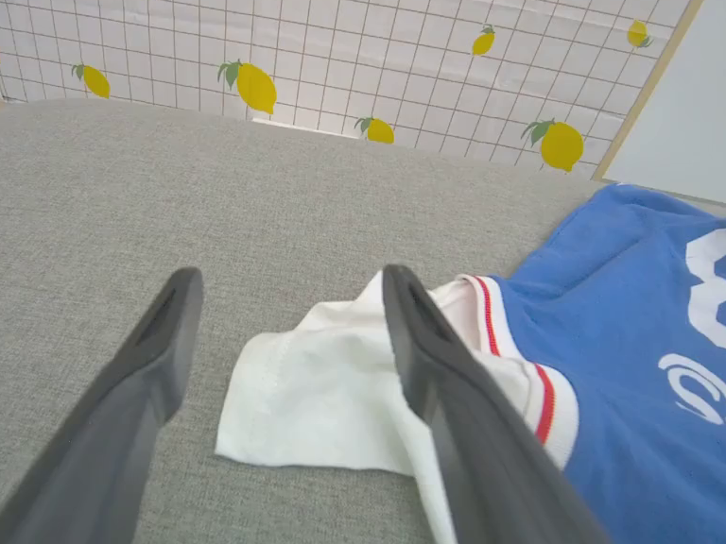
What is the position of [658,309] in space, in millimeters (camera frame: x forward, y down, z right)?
(275, 19, 155)

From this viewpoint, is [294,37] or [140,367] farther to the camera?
[294,37]

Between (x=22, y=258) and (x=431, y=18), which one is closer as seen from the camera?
(x=22, y=258)

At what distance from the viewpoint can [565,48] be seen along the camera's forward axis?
822 millimetres

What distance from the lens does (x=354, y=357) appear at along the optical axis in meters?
0.195

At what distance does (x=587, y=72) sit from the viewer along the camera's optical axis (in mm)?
847

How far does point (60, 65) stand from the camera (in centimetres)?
81.6

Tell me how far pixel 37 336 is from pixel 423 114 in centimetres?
82.7

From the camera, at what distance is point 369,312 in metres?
0.212

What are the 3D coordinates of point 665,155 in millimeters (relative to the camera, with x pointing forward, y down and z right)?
(1160, -269, 681)

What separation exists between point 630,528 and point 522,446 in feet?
0.454

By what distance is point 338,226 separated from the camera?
0.926 ft

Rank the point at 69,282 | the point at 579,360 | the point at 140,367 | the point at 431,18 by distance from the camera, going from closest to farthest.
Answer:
the point at 140,367 → the point at 69,282 → the point at 579,360 → the point at 431,18

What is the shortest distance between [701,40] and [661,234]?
0.944 m

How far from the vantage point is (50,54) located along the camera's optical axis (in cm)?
80.1

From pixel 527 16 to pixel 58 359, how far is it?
2.827 ft

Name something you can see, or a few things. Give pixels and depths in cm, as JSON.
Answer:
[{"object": "wooden-framed panel", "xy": [286, 19], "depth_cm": 77.9}]

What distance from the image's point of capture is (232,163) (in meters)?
0.320
